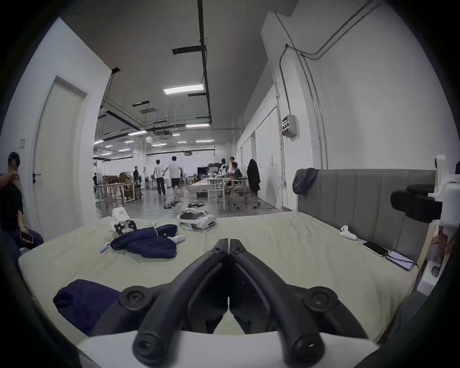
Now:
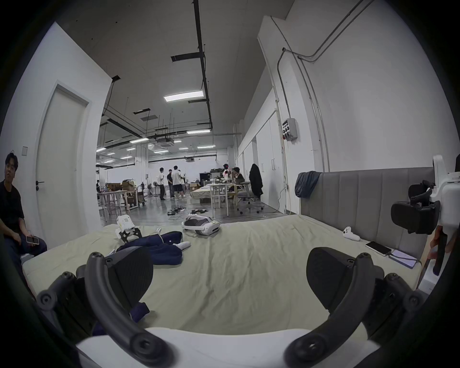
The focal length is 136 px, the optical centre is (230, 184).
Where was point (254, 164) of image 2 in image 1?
[252, 160]
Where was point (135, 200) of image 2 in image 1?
[132, 193]
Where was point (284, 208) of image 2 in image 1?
[281, 205]
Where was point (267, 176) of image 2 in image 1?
[265, 172]
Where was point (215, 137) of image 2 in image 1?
[214, 131]
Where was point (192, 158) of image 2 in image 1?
[191, 152]
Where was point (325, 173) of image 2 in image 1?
[324, 171]
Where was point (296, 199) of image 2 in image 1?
[293, 196]
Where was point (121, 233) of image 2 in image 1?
[115, 226]
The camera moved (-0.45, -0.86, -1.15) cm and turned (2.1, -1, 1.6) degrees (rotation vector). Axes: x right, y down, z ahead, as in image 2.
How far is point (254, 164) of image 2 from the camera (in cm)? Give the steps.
In image 1: (252, 160)
Lens distortion: small
Without the rotation = (252, 160) rotated by (-2.1, 1, -1.6) degrees = (254, 164)
Shift in x = 254 - 254 = 0 px, too small to triangulate
Depth by eye ≈ 333.8 cm
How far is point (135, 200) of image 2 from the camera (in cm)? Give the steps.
In image 1: (132, 193)
Lens distortion: too large to triangulate
Depth by eye ≈ 470.7 cm
